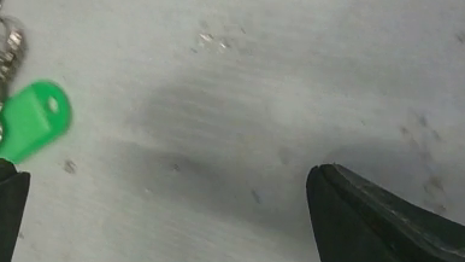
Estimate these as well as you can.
Q1. In terms of width, is the green-tagged key smaller than 5 cm?
A1. yes

Q2. To get the green-tagged key to the horizontal middle of the wrist-camera image, which way does it need to be moved sideways?
A2. right

